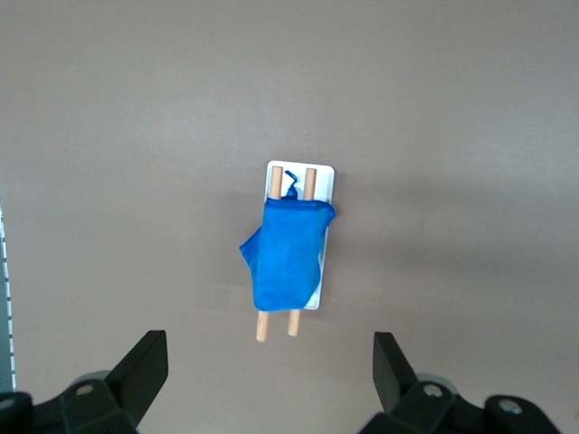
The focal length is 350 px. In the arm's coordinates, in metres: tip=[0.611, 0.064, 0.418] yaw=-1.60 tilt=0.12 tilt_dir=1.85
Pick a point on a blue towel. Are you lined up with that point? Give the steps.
Blue towel: at (280, 253)
Where the gripper would land: (312, 237)
Error right in the image: about -0.041 m
Error up in the image: about -0.017 m
Image right, in the arm's axes = (cos(yaw), sin(yaw)) = (cos(-1.60), sin(-1.60)) = (-0.029, -1.000)
Image up, in the arm's axes = (-sin(yaw), cos(yaw)) = (1.000, -0.029)
Move = error right * image right + error up * image up = -0.041 * (-0.029, -1.000) + (-0.017) * (1.000, -0.029) = (-0.016, 0.041) m
Goal = tip + move = (0.611, 0.064) + (-0.016, 0.041) = (0.595, 0.105) m
Distance to move = sqrt((-0.016)^2 + 0.041^2) = 0.044 m
Lined up (within 0.02 m)? 0.044 >= 0.02, so no
